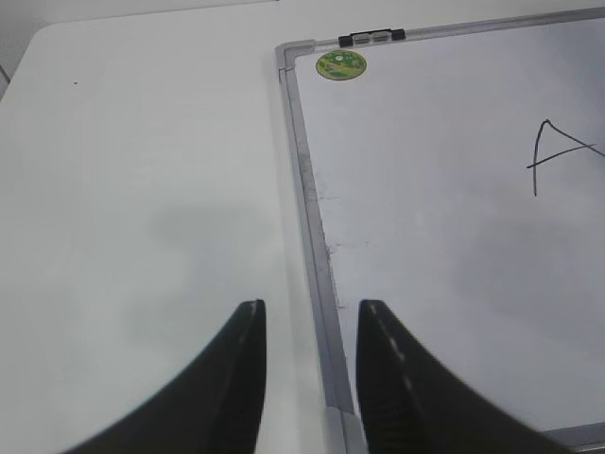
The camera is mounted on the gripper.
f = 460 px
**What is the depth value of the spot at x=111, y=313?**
approximately 342 mm

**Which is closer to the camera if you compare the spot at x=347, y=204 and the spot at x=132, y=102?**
the spot at x=347, y=204

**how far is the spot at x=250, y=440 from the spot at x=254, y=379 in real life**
approximately 12 mm

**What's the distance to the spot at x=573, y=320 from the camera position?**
approximately 318 mm

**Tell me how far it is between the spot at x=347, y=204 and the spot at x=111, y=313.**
approximately 201 mm

